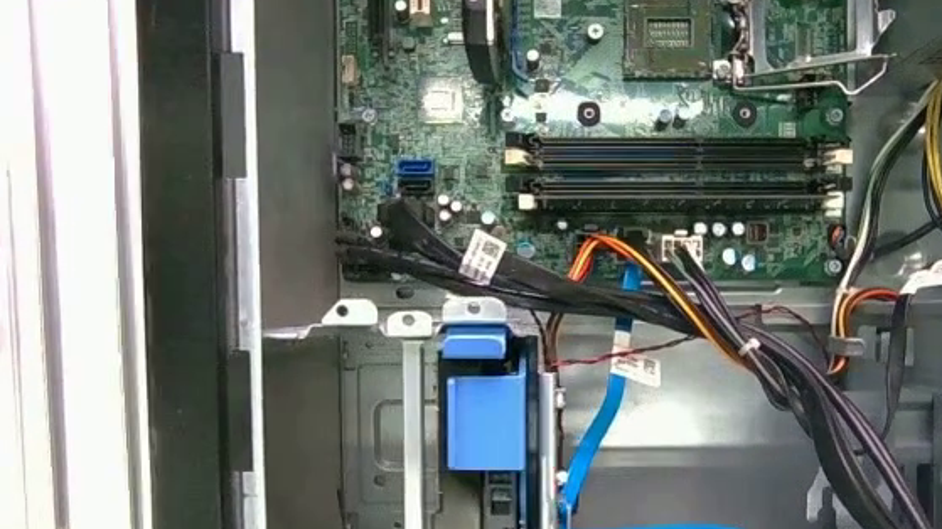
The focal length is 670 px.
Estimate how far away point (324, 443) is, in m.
0.303
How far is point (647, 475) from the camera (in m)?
0.347
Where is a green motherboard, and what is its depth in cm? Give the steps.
Position in the image: (600, 120)
Edges: (337, 105), (848, 105)
Span in the image = 848 - 337 = 511 px
True span ≈ 24.7 cm
Distance from the camera = focal length * true span / span in the image = 670 * 24.7 / 511 = 32.4 cm
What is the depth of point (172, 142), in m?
0.165
